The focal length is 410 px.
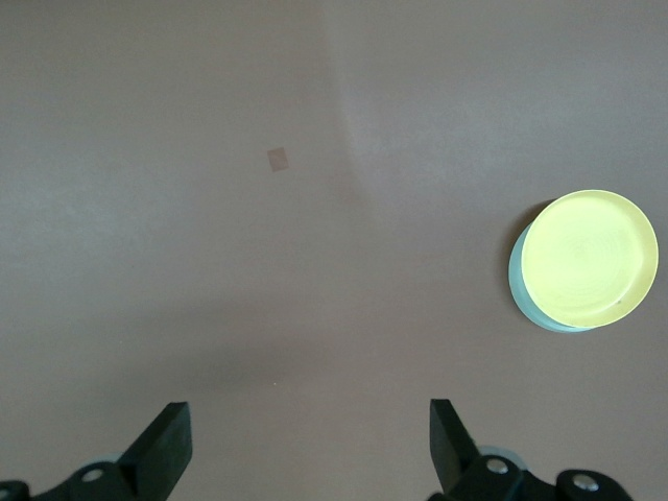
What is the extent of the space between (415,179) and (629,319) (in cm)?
37.3

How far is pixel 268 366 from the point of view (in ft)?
1.914

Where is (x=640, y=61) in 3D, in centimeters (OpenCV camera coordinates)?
(41.1, -26.3, 54.5)

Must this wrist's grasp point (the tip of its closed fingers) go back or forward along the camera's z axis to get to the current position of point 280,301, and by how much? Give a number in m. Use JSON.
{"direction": "forward", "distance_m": 0.410}

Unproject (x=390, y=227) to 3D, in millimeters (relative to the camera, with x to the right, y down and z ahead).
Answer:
(75, -39, 566)

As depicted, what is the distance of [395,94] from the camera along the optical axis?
549 millimetres

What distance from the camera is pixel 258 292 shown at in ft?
1.882

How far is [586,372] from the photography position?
58.7cm

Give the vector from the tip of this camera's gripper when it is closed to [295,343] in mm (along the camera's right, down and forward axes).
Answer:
(-49, 65, 416)

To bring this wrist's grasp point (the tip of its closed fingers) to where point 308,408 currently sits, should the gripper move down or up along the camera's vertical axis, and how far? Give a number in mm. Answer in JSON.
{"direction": "down", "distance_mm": 162}

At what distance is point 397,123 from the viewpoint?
55.3 centimetres

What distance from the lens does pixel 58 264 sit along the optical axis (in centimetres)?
56.9

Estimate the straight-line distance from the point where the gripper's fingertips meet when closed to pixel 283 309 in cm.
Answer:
41.7

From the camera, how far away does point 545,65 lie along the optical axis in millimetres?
546

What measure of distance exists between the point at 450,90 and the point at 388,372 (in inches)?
15.88

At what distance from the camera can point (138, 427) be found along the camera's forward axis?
1.941 ft

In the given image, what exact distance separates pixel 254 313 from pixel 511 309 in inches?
14.52

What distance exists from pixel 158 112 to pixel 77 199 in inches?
6.59

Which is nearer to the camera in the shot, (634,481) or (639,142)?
(639,142)

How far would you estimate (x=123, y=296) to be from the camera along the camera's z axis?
1.883 feet

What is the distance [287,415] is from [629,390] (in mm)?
504

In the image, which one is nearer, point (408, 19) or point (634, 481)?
point (408, 19)

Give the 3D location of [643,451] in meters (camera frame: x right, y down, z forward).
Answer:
(0.455, 0.292, 0.597)

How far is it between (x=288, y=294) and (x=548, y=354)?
38.6 centimetres

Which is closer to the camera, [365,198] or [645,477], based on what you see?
[365,198]
